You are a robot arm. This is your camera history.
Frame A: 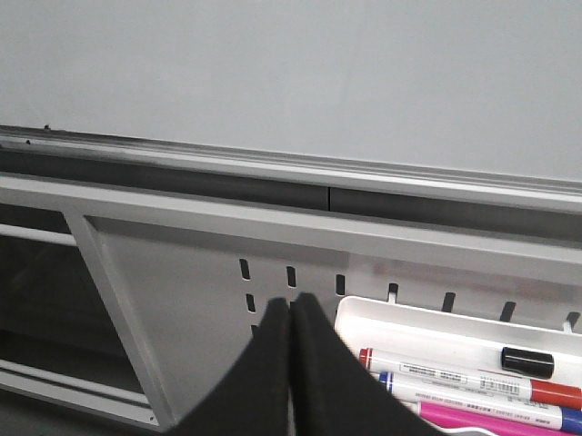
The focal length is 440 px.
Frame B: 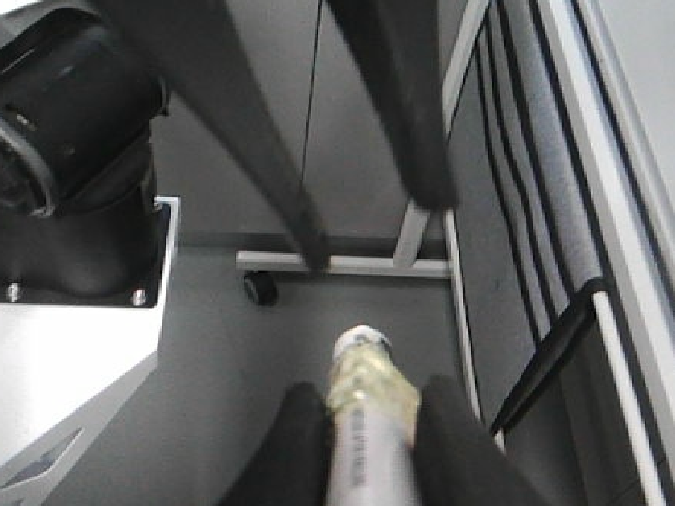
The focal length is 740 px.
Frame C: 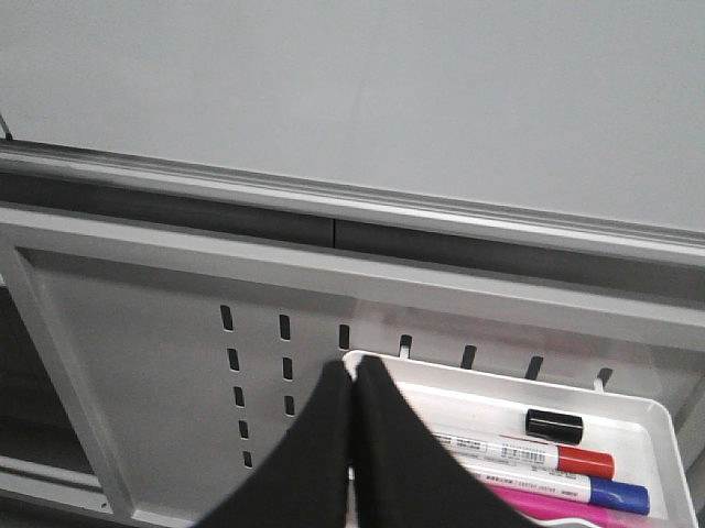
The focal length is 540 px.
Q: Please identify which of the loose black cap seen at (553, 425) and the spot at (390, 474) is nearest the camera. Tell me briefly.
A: Looks like the spot at (390, 474).
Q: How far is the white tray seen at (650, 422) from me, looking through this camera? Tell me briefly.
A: 34.2 centimetres, roughly.
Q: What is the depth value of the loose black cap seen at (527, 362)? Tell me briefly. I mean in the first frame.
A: It's roughly 32.6 centimetres from the lens.
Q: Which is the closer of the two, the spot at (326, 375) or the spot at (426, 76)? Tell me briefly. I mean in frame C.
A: I'd say the spot at (326, 375).
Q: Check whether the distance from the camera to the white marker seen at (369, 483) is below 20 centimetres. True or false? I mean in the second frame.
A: true
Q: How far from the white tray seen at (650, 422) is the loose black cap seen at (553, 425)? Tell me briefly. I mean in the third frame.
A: 6.0 centimetres
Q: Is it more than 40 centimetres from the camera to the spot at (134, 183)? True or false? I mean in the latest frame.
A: false
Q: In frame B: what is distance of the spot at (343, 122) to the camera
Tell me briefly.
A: The depth is 104.9 centimetres.
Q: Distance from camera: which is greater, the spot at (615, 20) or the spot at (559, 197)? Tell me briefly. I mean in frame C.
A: The spot at (559, 197) is the farther one.
